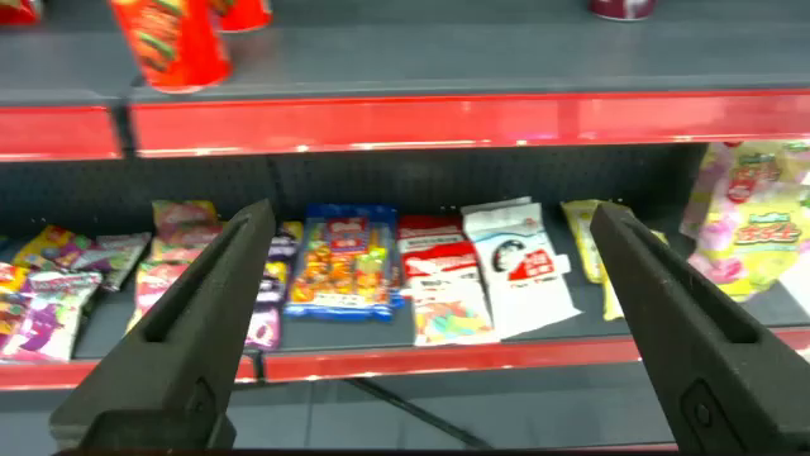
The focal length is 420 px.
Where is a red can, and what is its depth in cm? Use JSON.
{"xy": [175, 43], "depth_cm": 29.4}
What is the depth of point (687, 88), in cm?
32.2
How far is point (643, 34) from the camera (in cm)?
39.3
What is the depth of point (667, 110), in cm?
32.7
